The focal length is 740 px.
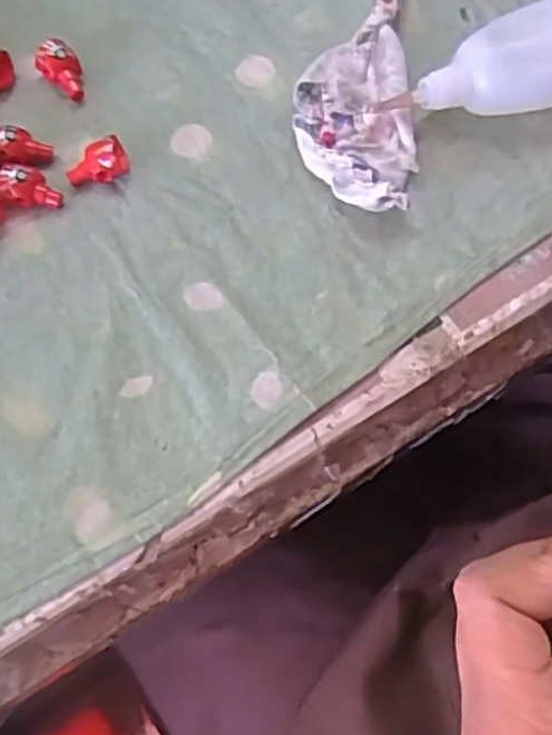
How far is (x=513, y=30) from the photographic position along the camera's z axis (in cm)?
31.4

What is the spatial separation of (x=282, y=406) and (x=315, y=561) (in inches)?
5.35

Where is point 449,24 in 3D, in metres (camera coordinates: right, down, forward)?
(0.079, -0.158, 0.347)

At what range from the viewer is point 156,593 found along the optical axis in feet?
0.872

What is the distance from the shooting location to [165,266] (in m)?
0.294

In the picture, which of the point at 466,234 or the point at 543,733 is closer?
the point at 543,733

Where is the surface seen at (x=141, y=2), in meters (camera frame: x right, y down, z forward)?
(-0.063, -0.170, 0.348)

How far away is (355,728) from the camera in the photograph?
0.319 m

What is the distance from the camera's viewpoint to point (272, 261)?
0.297 metres

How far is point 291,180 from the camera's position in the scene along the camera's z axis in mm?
313

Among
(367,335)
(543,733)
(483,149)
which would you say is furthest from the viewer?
(483,149)

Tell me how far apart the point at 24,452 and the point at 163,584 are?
0.229 ft

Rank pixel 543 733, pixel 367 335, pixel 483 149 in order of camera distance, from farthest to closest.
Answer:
pixel 483 149 → pixel 367 335 → pixel 543 733

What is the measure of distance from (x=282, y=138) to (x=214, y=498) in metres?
0.158

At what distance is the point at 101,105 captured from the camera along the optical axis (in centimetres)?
32.3

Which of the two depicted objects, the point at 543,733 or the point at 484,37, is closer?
the point at 543,733

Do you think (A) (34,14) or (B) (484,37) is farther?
(A) (34,14)

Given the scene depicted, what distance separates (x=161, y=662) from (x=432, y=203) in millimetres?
267

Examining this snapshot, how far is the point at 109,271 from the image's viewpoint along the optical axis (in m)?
0.293

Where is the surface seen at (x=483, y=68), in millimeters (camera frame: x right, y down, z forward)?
(83, -121, 305)

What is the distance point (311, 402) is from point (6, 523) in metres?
0.117

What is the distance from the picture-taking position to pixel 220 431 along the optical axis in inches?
10.62

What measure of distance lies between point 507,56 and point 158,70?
148 mm
